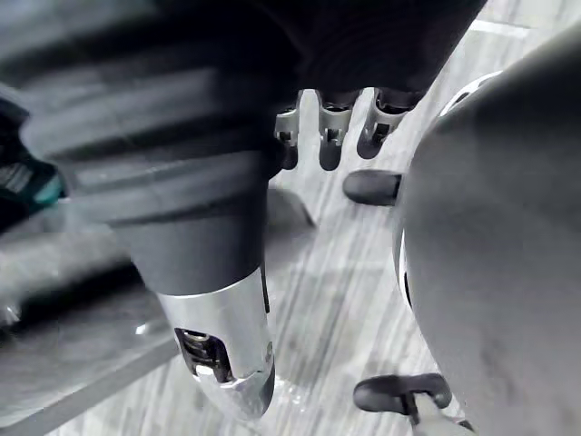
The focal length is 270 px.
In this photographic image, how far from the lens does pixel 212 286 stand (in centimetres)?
6.3

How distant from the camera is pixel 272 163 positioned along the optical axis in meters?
0.062

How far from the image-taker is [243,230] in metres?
0.061

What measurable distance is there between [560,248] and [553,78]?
0.056 m

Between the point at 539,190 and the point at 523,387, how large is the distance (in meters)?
0.067

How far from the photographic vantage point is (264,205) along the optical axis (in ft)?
0.214

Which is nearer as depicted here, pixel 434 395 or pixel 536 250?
pixel 536 250

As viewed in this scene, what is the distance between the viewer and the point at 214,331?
0.068m

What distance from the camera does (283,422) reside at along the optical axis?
63.4cm

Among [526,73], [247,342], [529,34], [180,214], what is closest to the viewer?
[180,214]

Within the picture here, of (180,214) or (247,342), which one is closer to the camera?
(180,214)

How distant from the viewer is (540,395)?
86mm

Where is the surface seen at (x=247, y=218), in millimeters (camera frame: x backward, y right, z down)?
(-60, -8, -2)

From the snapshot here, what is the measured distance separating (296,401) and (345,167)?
1.747 feet

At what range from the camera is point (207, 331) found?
0.068m

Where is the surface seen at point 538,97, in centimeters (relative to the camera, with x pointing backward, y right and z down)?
(-9.1, 8.6, -4.4)

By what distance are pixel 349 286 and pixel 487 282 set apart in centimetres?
48.5

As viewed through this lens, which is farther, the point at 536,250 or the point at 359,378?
the point at 359,378

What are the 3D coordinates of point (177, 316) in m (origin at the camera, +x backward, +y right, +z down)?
(-0.067, -0.026, 0.022)

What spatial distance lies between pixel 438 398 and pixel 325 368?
0.217 m

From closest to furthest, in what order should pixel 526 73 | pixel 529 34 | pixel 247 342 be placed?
pixel 247 342 → pixel 526 73 → pixel 529 34

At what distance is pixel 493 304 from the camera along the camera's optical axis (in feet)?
0.346

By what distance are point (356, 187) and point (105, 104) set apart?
1.730 ft
